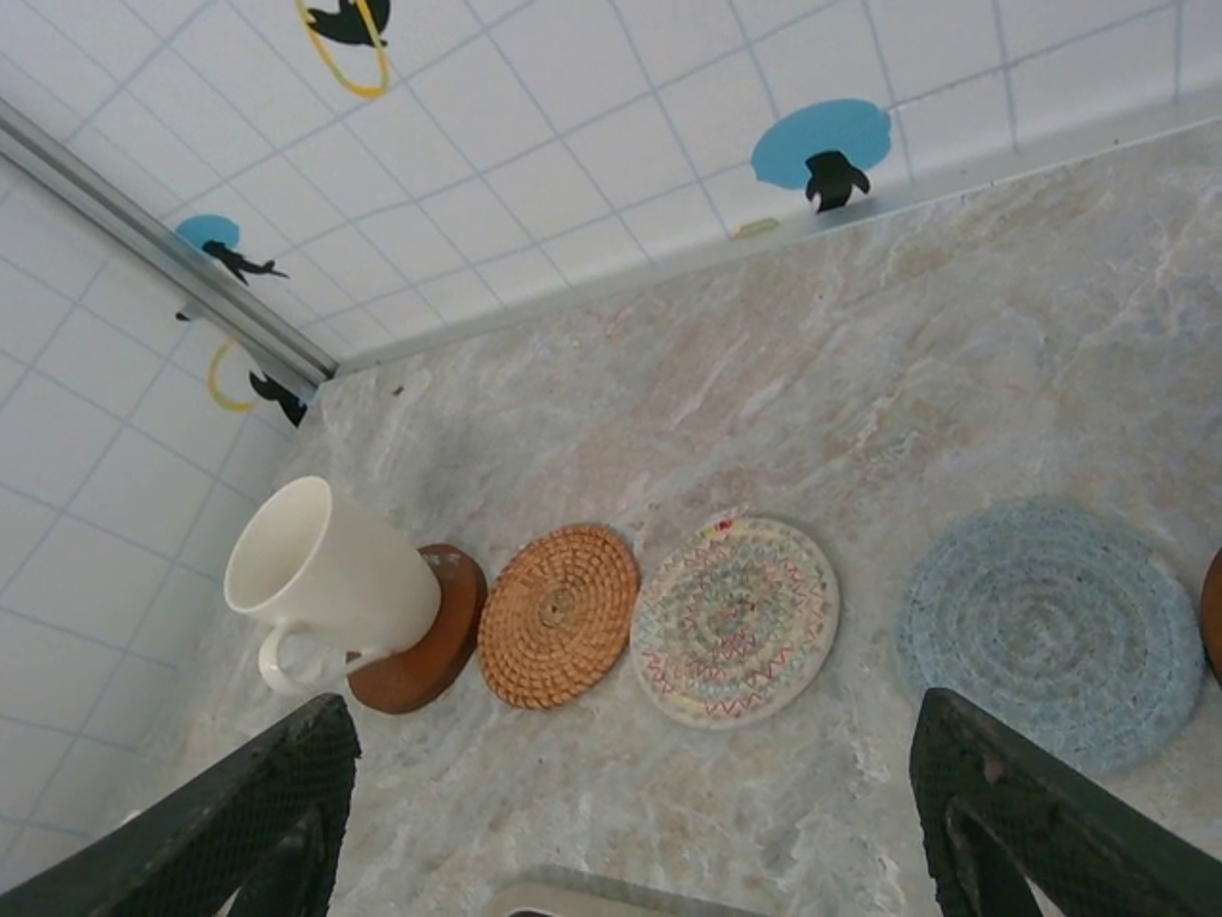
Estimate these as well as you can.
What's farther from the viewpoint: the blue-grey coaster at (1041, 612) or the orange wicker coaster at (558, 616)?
the orange wicker coaster
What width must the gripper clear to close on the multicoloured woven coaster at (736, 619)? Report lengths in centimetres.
~10.5 cm
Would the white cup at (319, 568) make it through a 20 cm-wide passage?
yes
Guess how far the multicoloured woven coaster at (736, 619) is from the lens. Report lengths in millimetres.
~352 mm
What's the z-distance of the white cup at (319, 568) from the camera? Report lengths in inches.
~15.0 in
